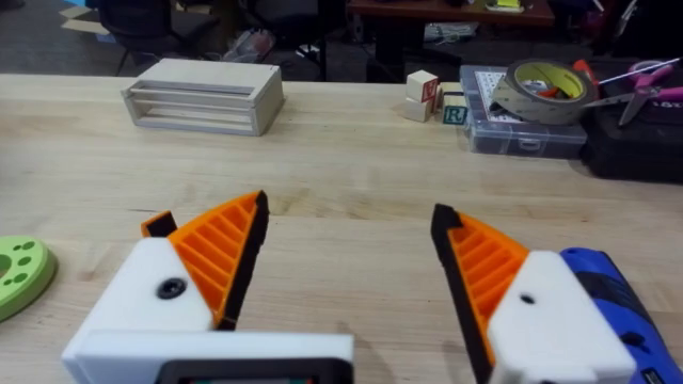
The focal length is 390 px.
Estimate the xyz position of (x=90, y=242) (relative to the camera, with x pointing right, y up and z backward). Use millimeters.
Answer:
(-247, -55, -376)

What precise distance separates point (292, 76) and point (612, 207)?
2507mm

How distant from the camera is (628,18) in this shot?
2014mm

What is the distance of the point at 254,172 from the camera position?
18.17 inches

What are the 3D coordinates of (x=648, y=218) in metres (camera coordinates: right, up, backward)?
(0.312, -0.033, -0.402)

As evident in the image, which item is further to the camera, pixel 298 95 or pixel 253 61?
pixel 253 61

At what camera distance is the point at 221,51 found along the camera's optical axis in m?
2.802

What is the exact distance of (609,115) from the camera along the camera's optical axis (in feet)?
1.441

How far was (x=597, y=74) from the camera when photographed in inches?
20.47

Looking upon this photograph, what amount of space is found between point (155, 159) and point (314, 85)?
0.274 m

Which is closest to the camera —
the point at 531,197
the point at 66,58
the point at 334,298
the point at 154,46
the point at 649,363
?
the point at 649,363

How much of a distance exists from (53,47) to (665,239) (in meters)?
4.099

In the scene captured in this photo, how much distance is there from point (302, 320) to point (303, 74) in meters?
2.591

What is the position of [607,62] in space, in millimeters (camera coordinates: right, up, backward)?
(371, 175, -552)

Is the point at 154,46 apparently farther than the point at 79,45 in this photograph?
No

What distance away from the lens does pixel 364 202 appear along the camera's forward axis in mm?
420

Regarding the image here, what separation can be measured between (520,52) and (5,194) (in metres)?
3.221

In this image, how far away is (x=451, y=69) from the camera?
9.127 ft

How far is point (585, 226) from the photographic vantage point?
39.2cm

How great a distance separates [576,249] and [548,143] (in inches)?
7.03

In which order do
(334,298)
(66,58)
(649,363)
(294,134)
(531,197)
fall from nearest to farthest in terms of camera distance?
(649,363)
(334,298)
(531,197)
(294,134)
(66,58)

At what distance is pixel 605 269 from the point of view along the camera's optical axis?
30.9 cm
